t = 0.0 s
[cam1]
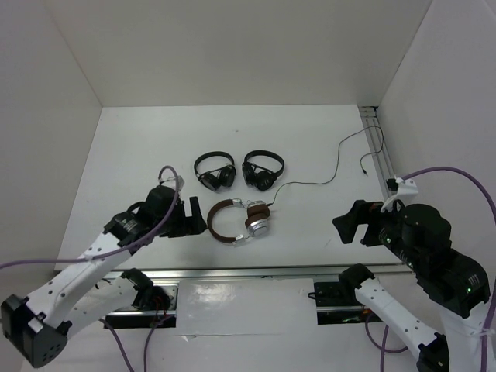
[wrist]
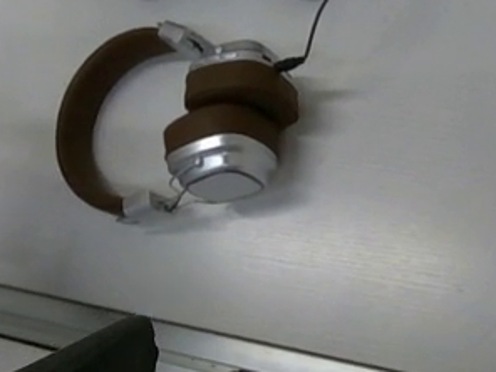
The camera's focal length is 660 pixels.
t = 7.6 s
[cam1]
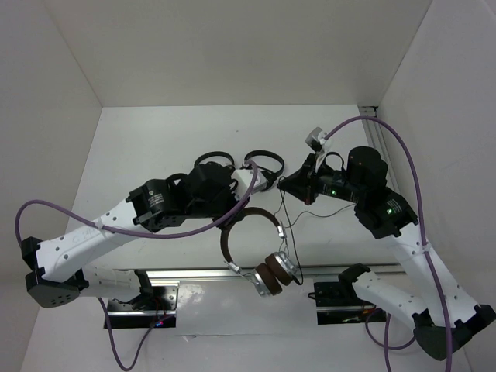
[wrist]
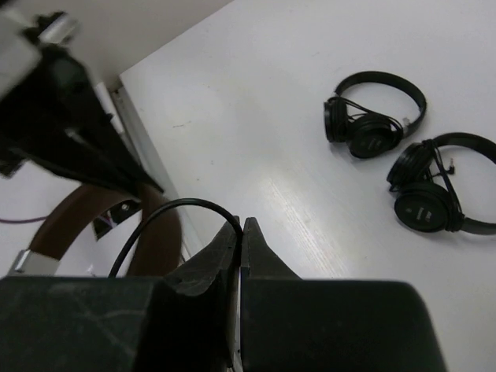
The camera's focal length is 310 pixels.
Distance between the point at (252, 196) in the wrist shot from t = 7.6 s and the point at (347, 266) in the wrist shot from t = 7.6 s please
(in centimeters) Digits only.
18.5
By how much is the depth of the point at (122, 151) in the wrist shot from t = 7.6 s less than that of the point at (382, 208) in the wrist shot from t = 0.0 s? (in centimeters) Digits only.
25.4
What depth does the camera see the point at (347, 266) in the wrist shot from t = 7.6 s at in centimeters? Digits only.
42.6
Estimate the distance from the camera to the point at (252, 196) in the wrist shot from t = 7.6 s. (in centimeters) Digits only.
51.5
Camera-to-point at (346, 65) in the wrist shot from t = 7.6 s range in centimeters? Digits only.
57.4
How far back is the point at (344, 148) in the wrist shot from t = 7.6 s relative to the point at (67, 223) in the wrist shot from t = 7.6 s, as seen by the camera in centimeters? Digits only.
23.7
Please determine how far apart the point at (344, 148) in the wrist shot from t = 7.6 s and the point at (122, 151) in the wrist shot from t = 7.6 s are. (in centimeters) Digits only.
38.9
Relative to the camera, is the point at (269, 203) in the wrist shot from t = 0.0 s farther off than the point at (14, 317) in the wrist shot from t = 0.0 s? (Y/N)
N
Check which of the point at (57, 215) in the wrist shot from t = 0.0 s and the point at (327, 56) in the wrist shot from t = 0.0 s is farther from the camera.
point at (57, 215) in the wrist shot from t = 0.0 s
